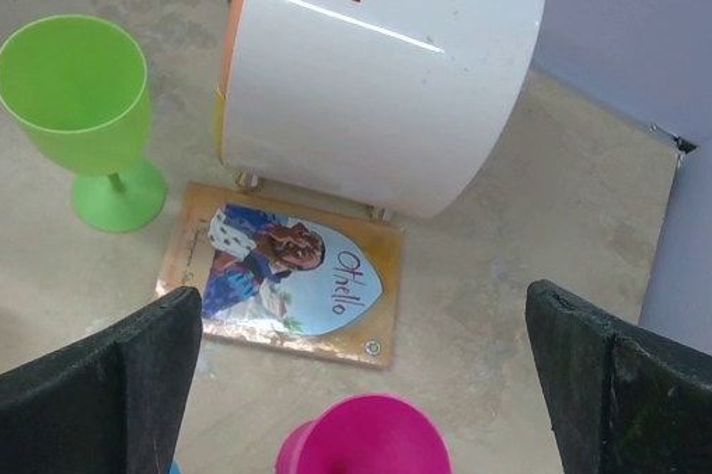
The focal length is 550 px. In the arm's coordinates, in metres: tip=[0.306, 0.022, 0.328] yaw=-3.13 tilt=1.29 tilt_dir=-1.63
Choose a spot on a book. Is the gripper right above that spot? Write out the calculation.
Book: pixel (296, 279)
Going straight down, the gripper lands at: (274, 402)
Offset right in the image ≈ 0.012 m
Offset up in the image ≈ 0.100 m
Image right, in the arm's axes = (cos(yaw), sin(yaw)) = (cos(-3.13), sin(-3.13)) = (-1.000, -0.012)
Image up, in the arm's axes = (-sin(yaw), cos(yaw)) = (0.012, -1.000)
Move = offset right * image right + offset up * image up = 0.012 * (-1.000, -0.012) + 0.100 * (0.012, -1.000) = (-0.011, -0.100) m
New position = tip + move = (0.306, 0.022) + (-0.011, -0.100) = (0.295, -0.078) m
Distance to move = sqrt((-0.011)^2 + (-0.100)^2) = 0.101 m
Lined up (within 0.02 m)? 0.101 >= 0.02, so no
